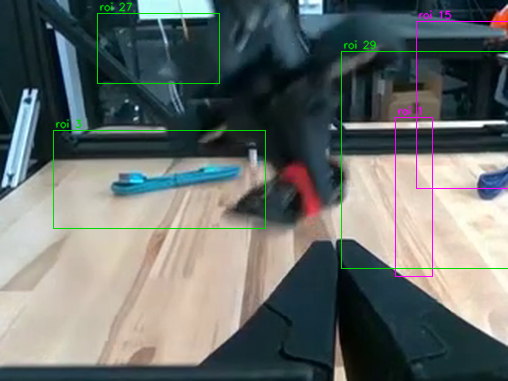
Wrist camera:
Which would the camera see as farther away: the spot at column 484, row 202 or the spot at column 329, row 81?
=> the spot at column 484, row 202
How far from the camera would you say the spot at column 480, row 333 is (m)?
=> 0.064 m
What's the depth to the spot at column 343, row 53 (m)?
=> 0.316 m
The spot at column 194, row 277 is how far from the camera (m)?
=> 0.466 m
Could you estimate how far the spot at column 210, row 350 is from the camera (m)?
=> 0.375 m
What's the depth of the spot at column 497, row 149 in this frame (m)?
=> 0.768 m
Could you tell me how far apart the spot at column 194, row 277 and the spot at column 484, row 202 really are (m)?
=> 0.367 m
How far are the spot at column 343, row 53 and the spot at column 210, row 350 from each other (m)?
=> 0.232 m
